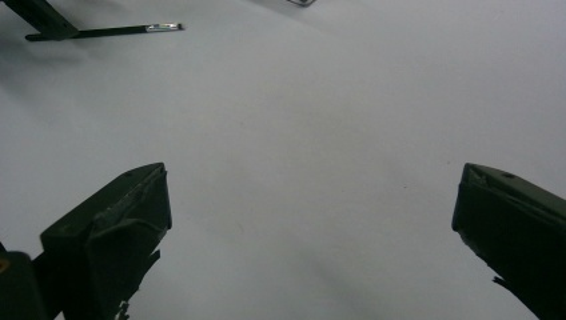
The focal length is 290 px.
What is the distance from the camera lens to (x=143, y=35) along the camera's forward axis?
275mm

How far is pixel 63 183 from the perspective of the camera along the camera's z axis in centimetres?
19.4

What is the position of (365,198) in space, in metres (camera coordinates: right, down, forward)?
(0.053, 0.024, 0.182)

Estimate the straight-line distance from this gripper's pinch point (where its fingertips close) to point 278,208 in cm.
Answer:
7.2

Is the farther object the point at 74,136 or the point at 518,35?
the point at 518,35

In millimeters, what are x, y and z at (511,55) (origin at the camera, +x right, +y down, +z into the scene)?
(198, -91, 247)

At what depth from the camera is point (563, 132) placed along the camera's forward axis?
0.671 ft

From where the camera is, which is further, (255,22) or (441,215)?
(255,22)

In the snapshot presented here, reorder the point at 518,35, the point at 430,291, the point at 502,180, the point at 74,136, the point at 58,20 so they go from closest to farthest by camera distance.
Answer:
the point at 502,180 < the point at 430,291 < the point at 74,136 < the point at 58,20 < the point at 518,35

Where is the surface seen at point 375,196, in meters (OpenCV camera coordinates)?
(0.059, 0.023, 0.183)

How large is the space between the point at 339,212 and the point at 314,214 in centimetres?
1.6

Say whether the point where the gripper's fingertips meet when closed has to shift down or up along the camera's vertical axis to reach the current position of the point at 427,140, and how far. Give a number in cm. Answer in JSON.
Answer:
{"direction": "up", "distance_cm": 2.2}

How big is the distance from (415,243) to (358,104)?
0.108m

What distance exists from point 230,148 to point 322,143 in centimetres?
6.5

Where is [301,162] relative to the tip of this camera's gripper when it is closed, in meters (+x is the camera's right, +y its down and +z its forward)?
(0.004, -0.007, 0.085)

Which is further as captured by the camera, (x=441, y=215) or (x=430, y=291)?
(x=441, y=215)

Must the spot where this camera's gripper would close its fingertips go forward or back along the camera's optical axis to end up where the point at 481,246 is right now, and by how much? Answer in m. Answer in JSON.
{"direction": "back", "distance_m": 0.035}

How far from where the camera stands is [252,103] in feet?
0.741

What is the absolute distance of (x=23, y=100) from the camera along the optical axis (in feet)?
0.773

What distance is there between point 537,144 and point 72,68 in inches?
14.70

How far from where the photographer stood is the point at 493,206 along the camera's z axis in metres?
0.072

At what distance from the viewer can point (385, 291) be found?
0.506 feet

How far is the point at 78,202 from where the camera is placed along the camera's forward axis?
0.185 m

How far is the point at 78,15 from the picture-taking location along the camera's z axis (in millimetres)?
296

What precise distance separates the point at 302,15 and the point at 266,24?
38mm

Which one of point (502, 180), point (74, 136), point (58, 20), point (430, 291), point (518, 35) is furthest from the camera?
point (518, 35)

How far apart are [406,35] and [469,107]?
92 mm
